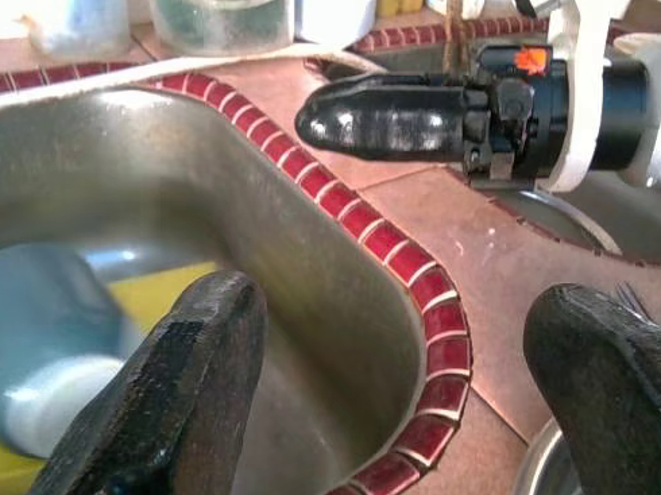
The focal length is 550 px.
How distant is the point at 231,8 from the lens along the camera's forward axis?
1.190 ft

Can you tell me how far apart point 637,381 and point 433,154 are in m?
0.15

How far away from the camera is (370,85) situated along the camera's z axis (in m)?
0.22

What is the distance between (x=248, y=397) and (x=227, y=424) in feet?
0.05

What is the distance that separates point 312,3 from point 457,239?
26.6cm

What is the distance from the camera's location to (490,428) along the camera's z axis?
186mm

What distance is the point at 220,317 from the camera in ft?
0.27

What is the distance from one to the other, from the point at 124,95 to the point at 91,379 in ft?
0.67

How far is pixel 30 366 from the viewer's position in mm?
254

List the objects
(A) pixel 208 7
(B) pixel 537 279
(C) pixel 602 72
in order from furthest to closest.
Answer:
1. (A) pixel 208 7
2. (B) pixel 537 279
3. (C) pixel 602 72

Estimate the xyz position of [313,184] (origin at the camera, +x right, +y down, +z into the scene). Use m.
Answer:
(-0.009, -0.035, 0.304)

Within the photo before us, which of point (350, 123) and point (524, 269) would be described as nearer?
point (350, 123)

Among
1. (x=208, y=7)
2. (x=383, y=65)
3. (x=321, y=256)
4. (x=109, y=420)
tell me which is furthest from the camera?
(x=383, y=65)

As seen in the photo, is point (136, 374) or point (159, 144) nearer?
point (136, 374)

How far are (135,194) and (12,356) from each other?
18.8cm

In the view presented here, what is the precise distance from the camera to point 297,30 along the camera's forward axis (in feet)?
1.48

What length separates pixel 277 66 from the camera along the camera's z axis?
1.346 ft

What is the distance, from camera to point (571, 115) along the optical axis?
20.0 centimetres

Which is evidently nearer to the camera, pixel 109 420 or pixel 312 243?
pixel 109 420

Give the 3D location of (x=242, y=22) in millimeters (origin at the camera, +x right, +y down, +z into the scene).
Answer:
(-60, -153, 372)

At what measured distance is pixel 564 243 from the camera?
0.27 m

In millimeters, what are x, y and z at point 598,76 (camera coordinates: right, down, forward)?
(100, -64, 196)

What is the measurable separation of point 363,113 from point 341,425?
8.35 inches
